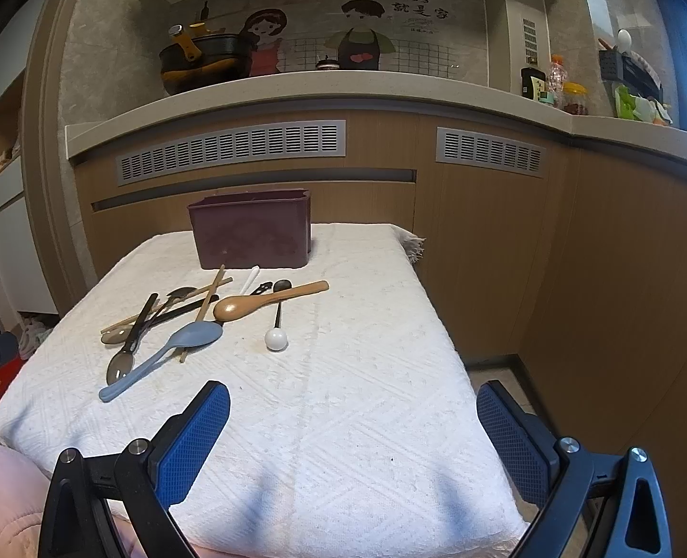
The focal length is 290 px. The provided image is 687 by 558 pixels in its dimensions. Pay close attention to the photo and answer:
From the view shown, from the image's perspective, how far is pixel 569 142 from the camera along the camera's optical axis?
20.57 inches

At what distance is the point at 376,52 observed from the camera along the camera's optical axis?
899 millimetres

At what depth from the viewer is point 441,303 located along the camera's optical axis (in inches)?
29.04

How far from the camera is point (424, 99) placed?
1.648 feet

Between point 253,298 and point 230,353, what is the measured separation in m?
0.085

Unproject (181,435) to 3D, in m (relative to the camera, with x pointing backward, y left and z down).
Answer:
(-0.069, 0.049, 0.046)

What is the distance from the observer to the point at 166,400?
0.676 feet

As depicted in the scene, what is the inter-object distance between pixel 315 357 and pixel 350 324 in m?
0.062

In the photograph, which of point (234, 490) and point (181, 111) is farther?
point (181, 111)

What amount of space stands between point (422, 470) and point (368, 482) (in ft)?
0.120

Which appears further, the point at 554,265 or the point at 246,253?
the point at 554,265

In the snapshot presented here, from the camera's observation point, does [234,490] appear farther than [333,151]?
No

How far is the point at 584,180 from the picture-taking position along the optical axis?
0.502 m

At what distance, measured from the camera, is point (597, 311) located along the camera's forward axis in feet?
1.599

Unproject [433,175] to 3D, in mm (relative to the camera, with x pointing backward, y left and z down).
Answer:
(-594, -193, -227)

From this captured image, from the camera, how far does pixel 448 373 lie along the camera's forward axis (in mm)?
240

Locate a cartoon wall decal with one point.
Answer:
[360, 35]

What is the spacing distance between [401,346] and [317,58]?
1.143 metres
